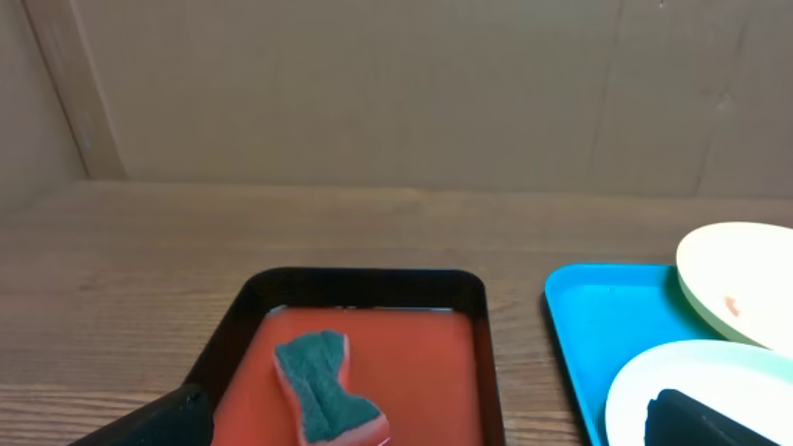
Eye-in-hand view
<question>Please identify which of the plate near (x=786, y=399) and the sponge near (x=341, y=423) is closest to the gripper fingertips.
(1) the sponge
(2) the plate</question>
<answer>(1)</answer>
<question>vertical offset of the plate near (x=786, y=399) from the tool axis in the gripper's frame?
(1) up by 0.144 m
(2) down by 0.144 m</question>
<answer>(2)</answer>
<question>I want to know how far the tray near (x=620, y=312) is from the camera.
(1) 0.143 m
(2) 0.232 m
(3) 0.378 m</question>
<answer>(3)</answer>
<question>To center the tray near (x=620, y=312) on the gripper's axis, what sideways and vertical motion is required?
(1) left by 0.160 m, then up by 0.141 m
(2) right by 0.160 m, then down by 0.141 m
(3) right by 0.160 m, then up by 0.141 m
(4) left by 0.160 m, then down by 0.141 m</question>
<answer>(2)</answer>
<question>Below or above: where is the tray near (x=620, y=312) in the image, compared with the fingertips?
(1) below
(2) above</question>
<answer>(2)</answer>
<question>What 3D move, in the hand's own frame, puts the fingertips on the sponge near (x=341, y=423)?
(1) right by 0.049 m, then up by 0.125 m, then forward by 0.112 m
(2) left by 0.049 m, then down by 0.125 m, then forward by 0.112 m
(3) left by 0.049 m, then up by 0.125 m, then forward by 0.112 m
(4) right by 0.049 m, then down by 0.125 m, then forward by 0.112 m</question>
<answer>(2)</answer>
